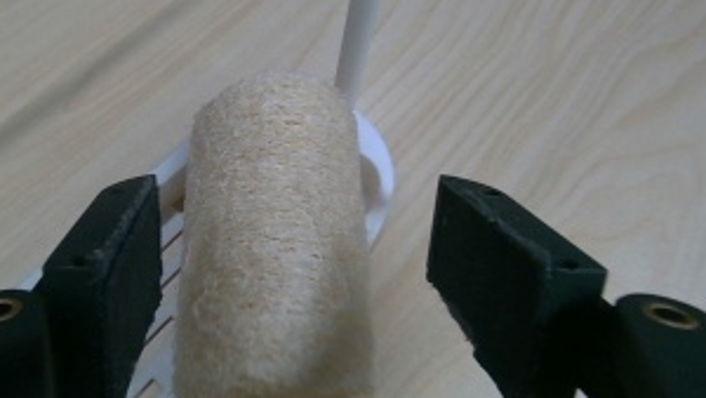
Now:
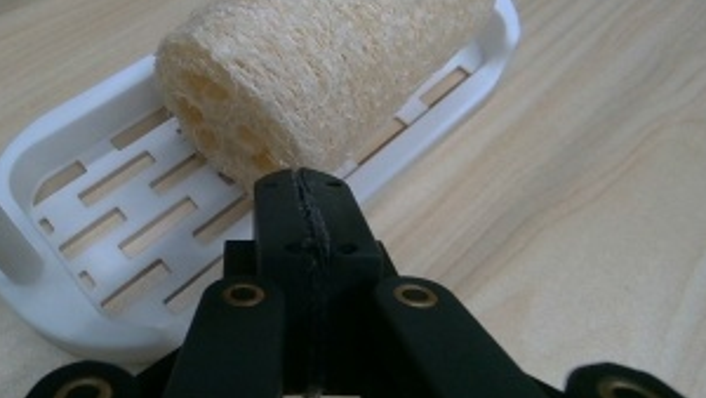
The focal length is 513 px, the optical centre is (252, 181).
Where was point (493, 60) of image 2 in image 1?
[374, 207]
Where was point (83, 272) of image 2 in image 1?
out of view
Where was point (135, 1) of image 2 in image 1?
[34, 181]
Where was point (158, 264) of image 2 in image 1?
out of view
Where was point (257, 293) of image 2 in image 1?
on the gripper
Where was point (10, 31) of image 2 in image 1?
out of view
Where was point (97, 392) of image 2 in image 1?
on the gripper
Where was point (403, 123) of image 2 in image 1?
hidden
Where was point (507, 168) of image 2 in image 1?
[393, 319]
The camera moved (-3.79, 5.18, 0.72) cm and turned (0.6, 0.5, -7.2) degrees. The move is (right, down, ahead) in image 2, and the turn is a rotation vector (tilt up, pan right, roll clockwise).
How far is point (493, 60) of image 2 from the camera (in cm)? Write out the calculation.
Match in image 1: (374, 207)
Lens distortion: small
Without the rotation = (374, 207) rotated by (-0.6, -0.5, 7.2) degrees = (365, 227)
Parallax in y = 227 - 60 = 167 px
Pixels from centre = 227 - 181 = 46 px
Depth = (focal length * move down - pixels from centre * move ahead) / parallax = (513 * 5.18 - 46 * 0.72) / 167 = (2657.34 - 33.12) / 167 = 2624.22 / 167 = 15.7 cm
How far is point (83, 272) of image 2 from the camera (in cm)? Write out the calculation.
Match in image 1: out of view, so can't triangulate
Depth by eye ≈ 12.2 cm
